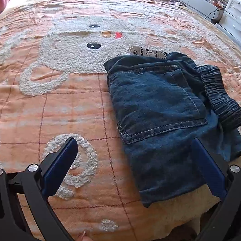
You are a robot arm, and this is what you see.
> check: width of the stitched back pocket at pixel (156, 101) < 0.07 metres? Reply YES or NO.
NO
> What is the true 3D distance from the blanket at pixel (42, 97) to the stitched back pocket at pixel (156, 101)? (in m) No need to be exact.
0.16
